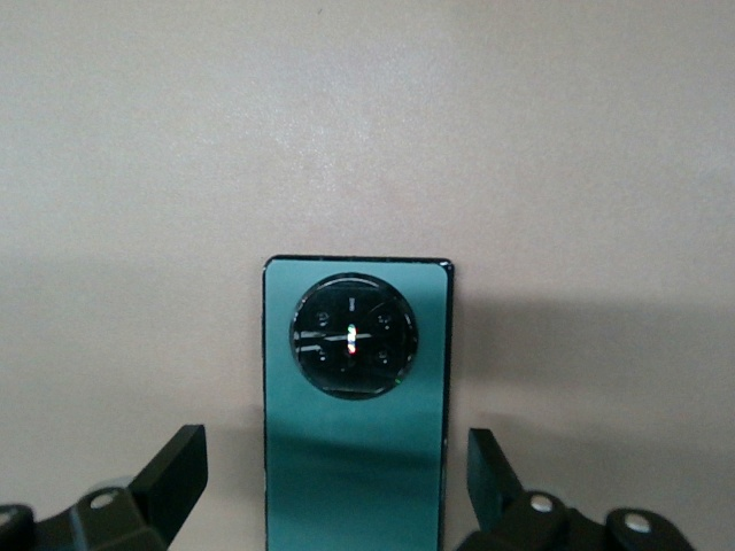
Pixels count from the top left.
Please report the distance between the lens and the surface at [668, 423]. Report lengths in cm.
~16.5 centimeters.
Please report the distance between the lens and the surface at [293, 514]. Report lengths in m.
~0.176 meters.
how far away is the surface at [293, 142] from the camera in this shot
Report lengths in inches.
~6.8 inches.
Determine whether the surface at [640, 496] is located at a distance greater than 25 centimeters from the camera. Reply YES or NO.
NO.
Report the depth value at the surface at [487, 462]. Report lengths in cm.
~12.5 centimeters.
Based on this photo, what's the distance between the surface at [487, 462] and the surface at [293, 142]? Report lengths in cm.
~13.1 centimeters.
